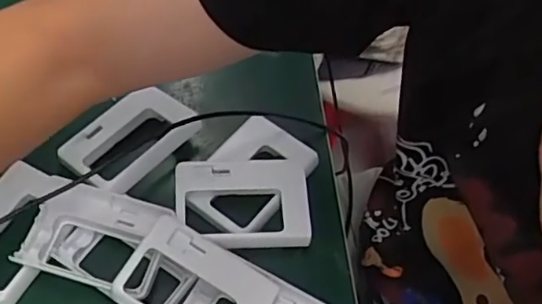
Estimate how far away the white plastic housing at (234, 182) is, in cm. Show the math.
Edge pixels: (175, 206), (308, 203)
Real span ~ 9.5 cm
Span in the image = sqrt((308 - 175)**2 + (206 - 203)**2) = 133 px
Focal length ~ 590 px
Depth = focal length * real span / span in the image = 590 * 9.5 / 133 = 42.1 cm
